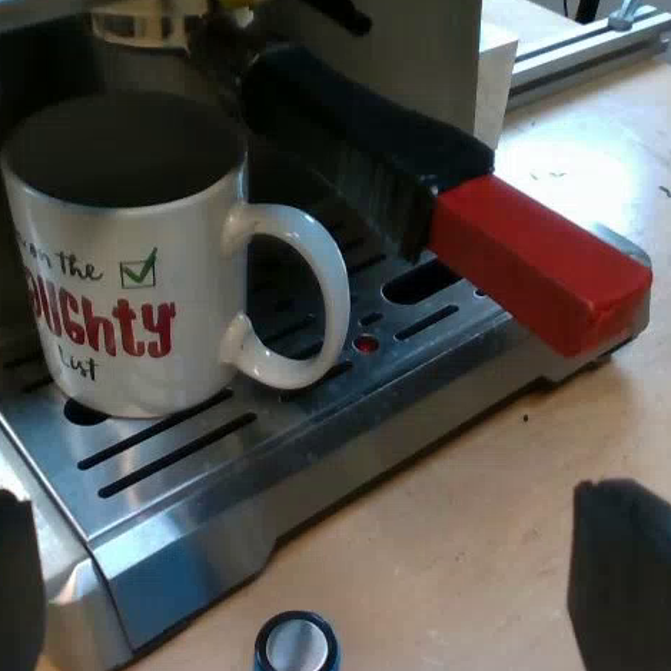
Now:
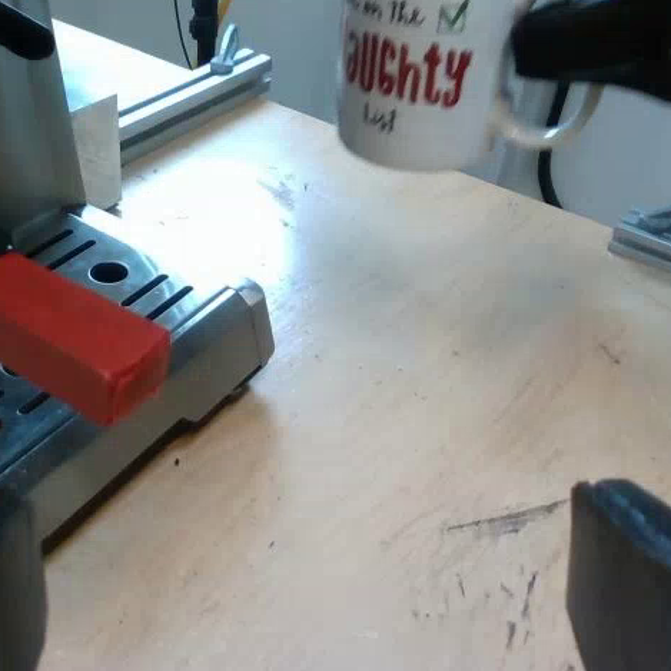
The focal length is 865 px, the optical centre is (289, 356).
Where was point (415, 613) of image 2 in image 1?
out of view
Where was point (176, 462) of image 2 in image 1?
[525, 419]
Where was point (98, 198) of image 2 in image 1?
hidden
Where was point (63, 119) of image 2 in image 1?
[474, 59]
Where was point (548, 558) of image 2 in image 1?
out of view
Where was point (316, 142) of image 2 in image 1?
out of view
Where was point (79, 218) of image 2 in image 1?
hidden
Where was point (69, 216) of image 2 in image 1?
hidden
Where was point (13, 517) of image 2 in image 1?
on the gripper
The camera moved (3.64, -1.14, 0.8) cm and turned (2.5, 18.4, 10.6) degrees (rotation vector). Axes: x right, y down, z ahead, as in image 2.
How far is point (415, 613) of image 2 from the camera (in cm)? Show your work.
Same point in image 1: out of view, so can't triangulate
Depth by eye ≈ 36.4 cm
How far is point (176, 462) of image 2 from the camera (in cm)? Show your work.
Same point in image 1: (525, 419)
Lens distortion: small
With the camera's turn undone = (525, 419) rotated by (-2.5, -18.4, -10.6) degrees = (254, 436)
Disparity in x = 254 − 176 = 78 px
Pixels from centre = 254 − 289 = -35 px
Depth = (focal length × move right − pixels from centre × move ahead) / disparity = (865 × 3.64 − (-35) × 0.8) / 78 = (3148.6 − (-28)) / 78 = 3176.6 / 78 = 40.7 cm
